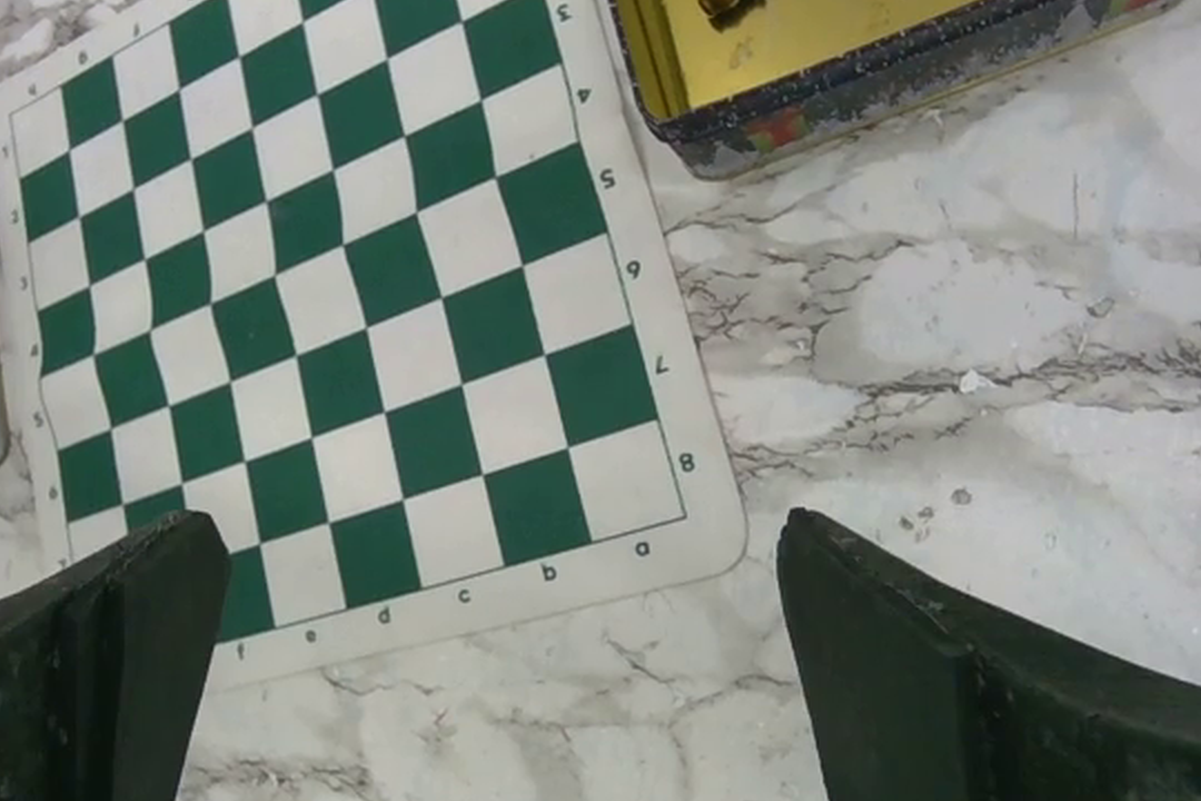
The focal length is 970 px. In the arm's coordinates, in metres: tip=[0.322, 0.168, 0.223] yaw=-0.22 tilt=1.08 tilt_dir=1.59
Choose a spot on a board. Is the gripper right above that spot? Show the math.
Board: at (350, 345)
Spot straight below the gripper: (755, 545)
Offset right in the picture ≈ -0.166 m
Offset up in the picture ≈ 0.086 m
Picture right, in the arm's axes = (cos(yaw), sin(yaw)) = (cos(-0.22), sin(-0.22)) = (0.976, -0.218)
Picture up, in the arm's axes = (-sin(yaw), cos(yaw)) = (0.218, 0.976)
Move = offset right × picture right + offset up × picture up = -0.166 × (0.976, -0.218) + 0.086 × (0.218, 0.976) = (-0.143, 0.120) m
New position = tip + move = (0.322, 0.168) + (-0.143, 0.120) = (0.179, 0.288) m
Length of the move = √((-0.143)² + 0.120²) = 0.187 m
Lined up (within 0.02 m)? 0.187 ≥ 0.02, so no
